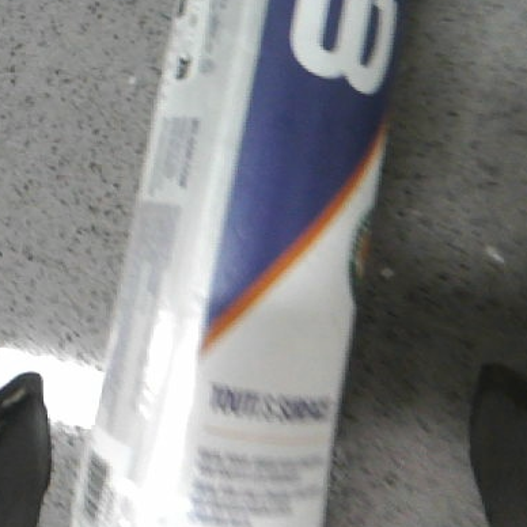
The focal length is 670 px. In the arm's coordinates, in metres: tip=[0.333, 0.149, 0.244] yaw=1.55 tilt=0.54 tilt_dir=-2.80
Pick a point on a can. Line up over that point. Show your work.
Can: pixel (203, 482)
Spot straight below the gripper: (332, 384)
Gap right in the picture ≈ -0.033 m
Gap up in the picture ≈ -0.024 m
Picture right, in the arm's axes = (cos(yaw), sin(yaw)) = (cos(1.55), sin(1.55)) = (0.021, 1.000)
Picture up, in the arm's axes = (-sin(yaw), cos(yaw)) = (-1.000, 0.021)
Move = gap right × picture right + gap up × picture up = -0.033 × (0.021, 1.000) + (-0.024) × (-1.000, 0.021) = (0.023, -0.034) m
New position = tip + move = (0.333, 0.149) + (0.023, -0.034) = (0.356, 0.115) m
Length of the move = √(0.023² + (-0.034)²) = 0.041 m
Lined up already (within 0.02 m)? 0.041 ≥ 0.02, so no
